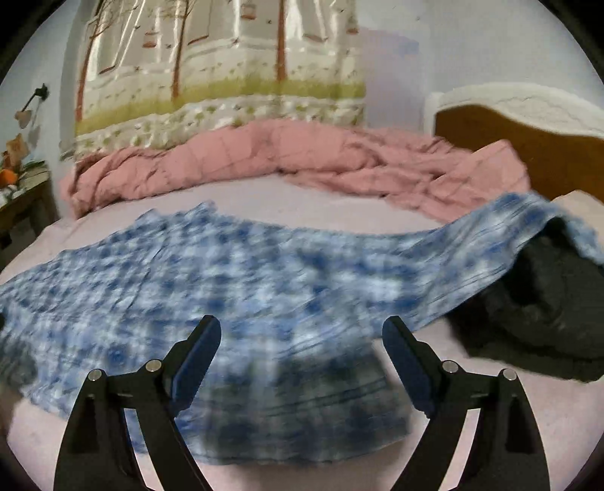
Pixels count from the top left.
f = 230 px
### Give the depth of the point at (177, 329) relative to the camera. Report lengths in cm. Leave out the unit.
21.2

### Is the point at (208, 259) more in the foreground than the point at (234, 156)?
Yes

### The point at (500, 248) — depth? Report lengths in cm. Leave out the unit.
15.8

### Relative to the camera, is the point at (493, 195) nearer than the point at (236, 323)?
No

### What depth does the camera see the point at (477, 131) at? Report lengths in cm. Leave out the unit.
71.2

